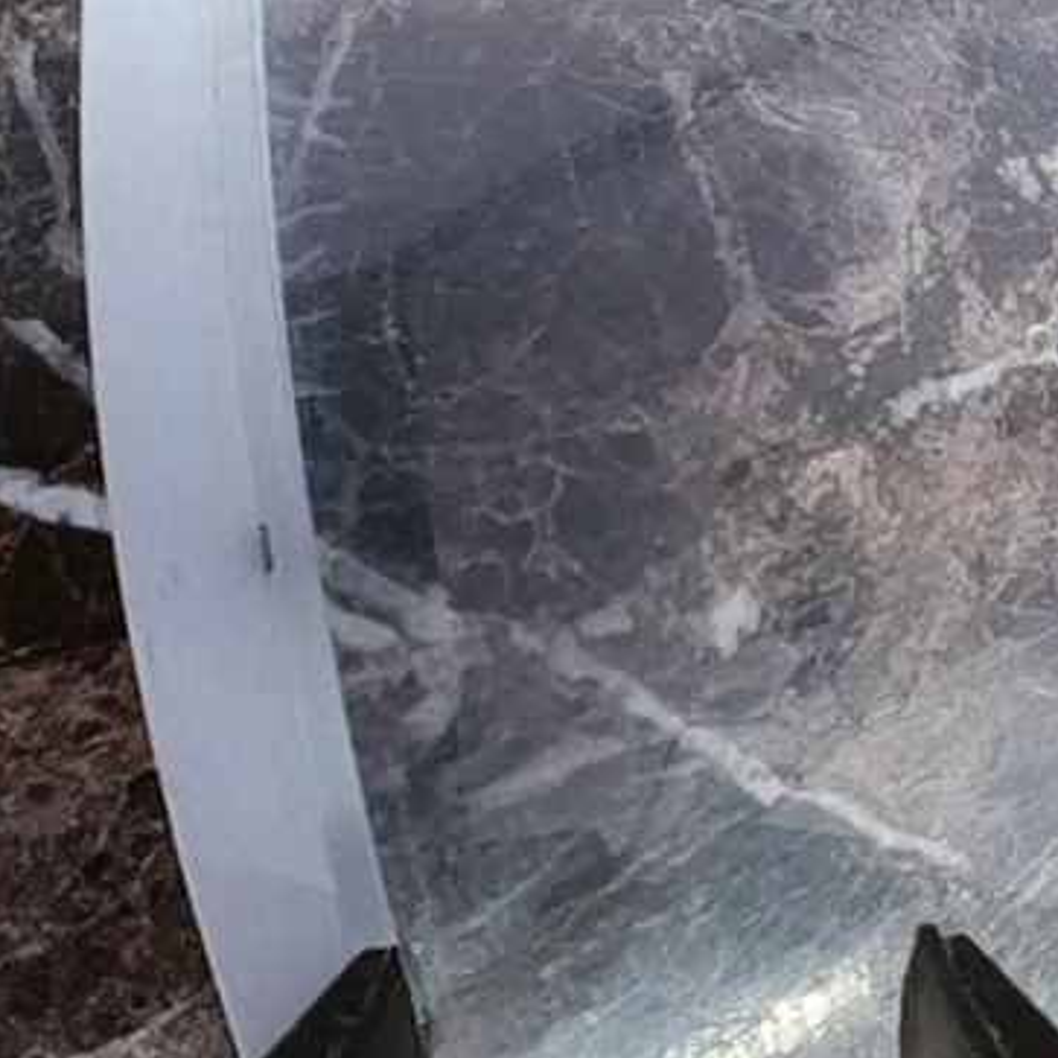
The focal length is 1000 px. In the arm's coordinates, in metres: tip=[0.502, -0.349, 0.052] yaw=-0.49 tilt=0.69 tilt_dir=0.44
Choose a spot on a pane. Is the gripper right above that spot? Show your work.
Pane: at (878, 322)
Spot straight below the gripper: (562, 913)
Error right in the picture ≈ 0.051 m
Error up in the picture ≈ 0.081 m
Picture right, in the arm's axes = (cos(yaw), sin(yaw)) = (cos(-0.49), sin(-0.49)) = (0.882, -0.471)
Picture up, in the arm's axes = (-sin(yaw), cos(yaw)) = (0.471, 0.882)
Move = error right · picture right + error up · picture up = 0.051 · (0.882, -0.471) + 0.081 · (0.471, 0.882) = (0.083, 0.047) m
New position = tip + move = (0.502, -0.349) + (0.083, 0.047) = (0.585, -0.302) m
Distance to move = √(0.083² + 0.047²) = 0.095 m
Lined up (within 0.02 m)? 0.095 ≥ 0.02, so no
